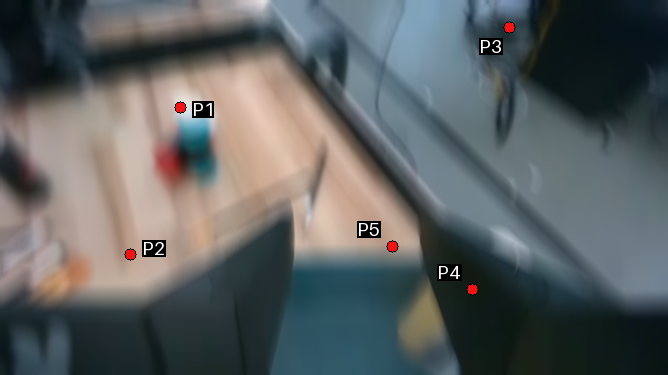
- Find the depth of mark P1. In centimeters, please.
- Depth: 34.5 cm.
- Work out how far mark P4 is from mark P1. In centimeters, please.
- Somewhere around 34.4 cm.
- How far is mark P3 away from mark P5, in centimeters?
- My estimate is 261.2 cm.
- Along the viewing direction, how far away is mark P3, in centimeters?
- Close to 236.7 cm.
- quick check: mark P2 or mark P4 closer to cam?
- Mark P4 is the nearer one.
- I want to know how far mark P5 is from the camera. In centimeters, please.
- Maybe 38.2 cm.
